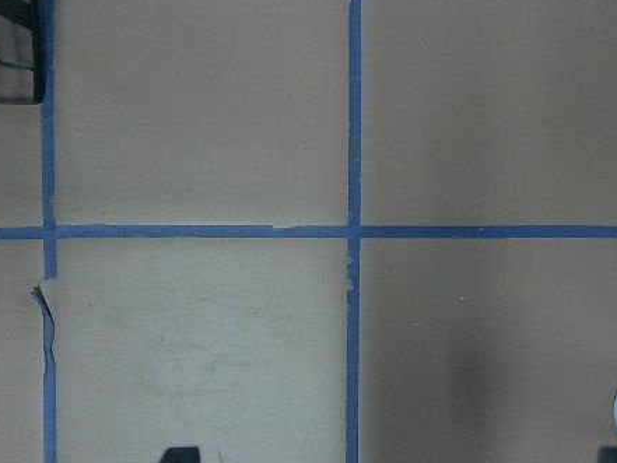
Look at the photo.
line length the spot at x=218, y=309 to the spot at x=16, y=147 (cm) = 20.5
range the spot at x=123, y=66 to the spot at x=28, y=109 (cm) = 8.3
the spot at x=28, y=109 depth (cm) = 52.4
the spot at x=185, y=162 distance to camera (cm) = 52.0
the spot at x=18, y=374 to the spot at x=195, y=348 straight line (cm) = 14.2
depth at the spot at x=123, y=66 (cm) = 52.0
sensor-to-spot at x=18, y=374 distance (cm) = 53.2
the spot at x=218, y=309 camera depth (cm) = 52.3
